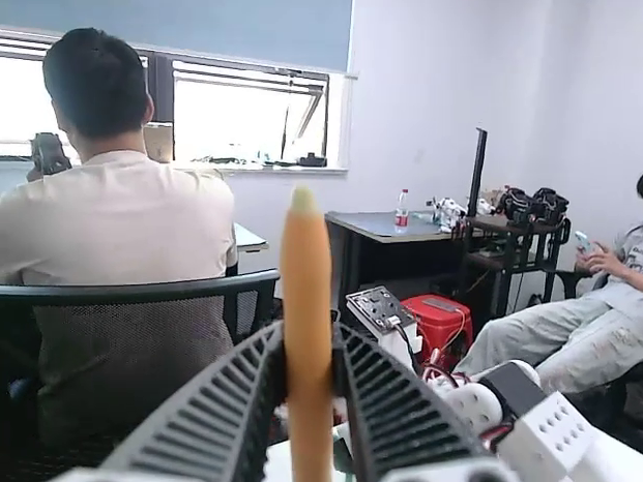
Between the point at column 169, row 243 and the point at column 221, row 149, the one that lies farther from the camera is the point at column 221, row 149.
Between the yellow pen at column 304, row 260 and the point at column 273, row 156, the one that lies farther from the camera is the point at column 273, row 156.
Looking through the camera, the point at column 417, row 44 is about 2.9 metres away.
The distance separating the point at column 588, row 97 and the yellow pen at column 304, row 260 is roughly 3.4 metres.
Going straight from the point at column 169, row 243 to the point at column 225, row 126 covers 1.9 metres.
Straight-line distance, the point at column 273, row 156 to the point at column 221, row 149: 0.3 metres.
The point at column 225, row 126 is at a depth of 2.6 metres.
